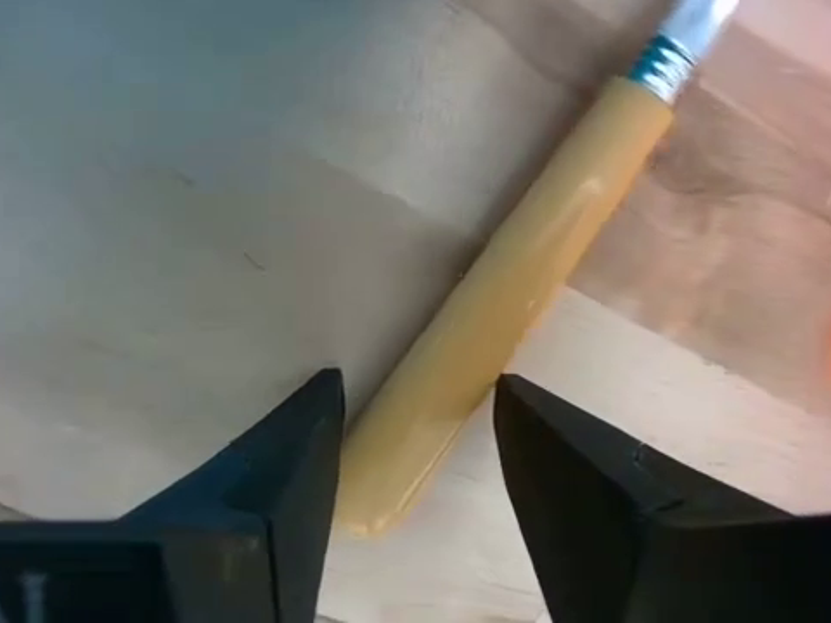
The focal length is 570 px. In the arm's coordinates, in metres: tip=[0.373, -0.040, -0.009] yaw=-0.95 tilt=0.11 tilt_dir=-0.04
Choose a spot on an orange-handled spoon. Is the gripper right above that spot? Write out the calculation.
Orange-handled spoon: at (509, 295)
Where the gripper would land: (431, 401)
Gap right in the picture ≈ 0.013 m
Gap up in the picture ≈ 0.023 m
Picture right, in the arm's axes = (cos(yaw), sin(yaw)) = (cos(-0.95), sin(-0.95)) = (0.582, -0.813)
Picture up, in the arm's axes = (-sin(yaw), cos(yaw)) = (0.813, 0.582)
Move = gap right · picture right + gap up · picture up = 0.013 · (0.582, -0.813) + 0.023 · (0.813, 0.582) = (0.026, 0.003) m
Target = tip + move = (0.373, -0.040) + (0.026, 0.003) = (0.399, -0.037) m
Distance to move = √(0.026² + 0.003²) = 0.026 m
Lined up (within 0.02 m)? 0.026 ≥ 0.02, so no
